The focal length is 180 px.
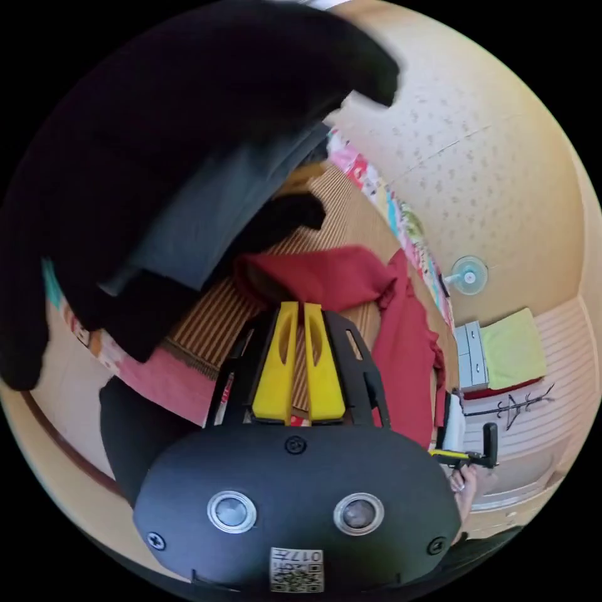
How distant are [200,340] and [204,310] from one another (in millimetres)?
38

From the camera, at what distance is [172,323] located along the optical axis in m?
0.17

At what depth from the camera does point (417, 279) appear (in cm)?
86.5

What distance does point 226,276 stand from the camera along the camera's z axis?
0.763 ft

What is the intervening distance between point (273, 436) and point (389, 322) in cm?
43.3

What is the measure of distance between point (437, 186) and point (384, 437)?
1.82 m

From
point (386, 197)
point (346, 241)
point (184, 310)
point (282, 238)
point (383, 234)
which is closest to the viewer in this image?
point (184, 310)

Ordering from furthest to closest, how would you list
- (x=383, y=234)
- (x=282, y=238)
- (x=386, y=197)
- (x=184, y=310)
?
1. (x=386, y=197)
2. (x=383, y=234)
3. (x=282, y=238)
4. (x=184, y=310)

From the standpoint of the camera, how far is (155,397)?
14.3 cm

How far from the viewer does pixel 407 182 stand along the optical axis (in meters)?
1.12

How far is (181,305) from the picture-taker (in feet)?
0.59

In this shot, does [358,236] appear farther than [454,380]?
No

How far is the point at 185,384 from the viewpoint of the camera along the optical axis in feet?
0.56

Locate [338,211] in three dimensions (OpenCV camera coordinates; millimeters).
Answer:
(106, -277, 474)

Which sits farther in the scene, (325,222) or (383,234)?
(383,234)

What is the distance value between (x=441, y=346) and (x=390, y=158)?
1.45 meters

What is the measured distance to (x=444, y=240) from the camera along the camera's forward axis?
135.2 cm

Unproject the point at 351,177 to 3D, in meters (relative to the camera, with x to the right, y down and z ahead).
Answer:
(0.232, -0.610, 0.691)

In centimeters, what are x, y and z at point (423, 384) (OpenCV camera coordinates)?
(41.2, 26.7, 48.5)

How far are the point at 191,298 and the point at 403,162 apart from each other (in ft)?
5.60

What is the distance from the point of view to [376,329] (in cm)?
40.9

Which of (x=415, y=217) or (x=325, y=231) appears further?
(x=415, y=217)

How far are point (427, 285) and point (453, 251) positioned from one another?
3.038 feet
